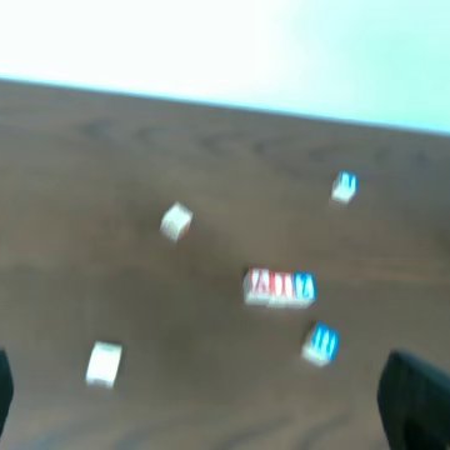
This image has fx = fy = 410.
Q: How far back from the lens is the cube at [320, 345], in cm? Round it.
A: ~50 cm
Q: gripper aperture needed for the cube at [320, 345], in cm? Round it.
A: ~4 cm
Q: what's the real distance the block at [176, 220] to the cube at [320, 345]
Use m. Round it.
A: ~0.25 m
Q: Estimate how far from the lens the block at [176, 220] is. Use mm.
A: ~561 mm
